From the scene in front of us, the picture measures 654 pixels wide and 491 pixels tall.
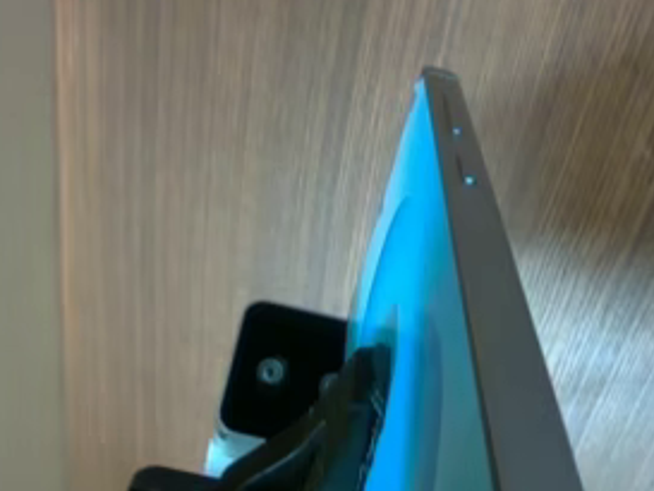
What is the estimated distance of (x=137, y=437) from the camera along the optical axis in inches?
25.32

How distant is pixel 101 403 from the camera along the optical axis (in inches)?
26.00

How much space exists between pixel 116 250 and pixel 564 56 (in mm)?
363

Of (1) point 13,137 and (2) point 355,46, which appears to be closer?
(2) point 355,46

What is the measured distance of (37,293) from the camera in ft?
2.02

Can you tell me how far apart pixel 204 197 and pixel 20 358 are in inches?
9.86

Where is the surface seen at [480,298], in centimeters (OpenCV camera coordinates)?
(2.3, 0.8, 11.4)

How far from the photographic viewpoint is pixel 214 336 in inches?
20.89

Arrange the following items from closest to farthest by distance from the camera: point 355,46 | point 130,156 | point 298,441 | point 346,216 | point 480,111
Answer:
point 298,441 → point 480,111 → point 355,46 → point 346,216 → point 130,156

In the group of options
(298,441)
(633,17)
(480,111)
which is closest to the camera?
(298,441)

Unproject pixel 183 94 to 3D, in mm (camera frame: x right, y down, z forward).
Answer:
(-84, -88, 468)

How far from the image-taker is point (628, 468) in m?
0.36

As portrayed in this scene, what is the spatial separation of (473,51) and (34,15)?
30.2 cm

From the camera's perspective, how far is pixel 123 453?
66.9 centimetres

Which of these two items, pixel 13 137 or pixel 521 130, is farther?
pixel 13 137

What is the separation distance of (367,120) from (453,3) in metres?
0.07

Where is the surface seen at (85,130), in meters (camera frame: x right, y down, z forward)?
(-0.163, -0.077, 0.541)

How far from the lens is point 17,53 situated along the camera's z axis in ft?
1.67

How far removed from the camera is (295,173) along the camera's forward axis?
434 millimetres

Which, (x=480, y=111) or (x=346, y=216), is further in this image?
(x=346, y=216)

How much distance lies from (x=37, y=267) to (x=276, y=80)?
28.5 centimetres

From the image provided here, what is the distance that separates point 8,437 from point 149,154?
306 millimetres

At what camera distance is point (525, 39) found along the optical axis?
325 mm
